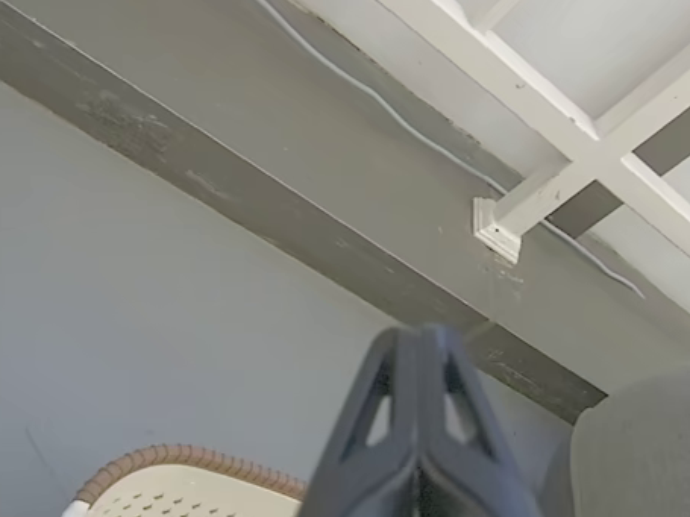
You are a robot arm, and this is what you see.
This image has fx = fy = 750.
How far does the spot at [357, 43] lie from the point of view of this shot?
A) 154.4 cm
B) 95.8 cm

B

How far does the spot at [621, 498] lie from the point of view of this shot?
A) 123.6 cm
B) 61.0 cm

B

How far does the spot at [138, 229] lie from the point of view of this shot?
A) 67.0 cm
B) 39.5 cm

A

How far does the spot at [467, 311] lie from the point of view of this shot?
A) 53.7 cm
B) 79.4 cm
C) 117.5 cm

B

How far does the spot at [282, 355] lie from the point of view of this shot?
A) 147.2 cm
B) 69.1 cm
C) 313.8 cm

B

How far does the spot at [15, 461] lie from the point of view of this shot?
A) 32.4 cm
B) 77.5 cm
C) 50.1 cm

C

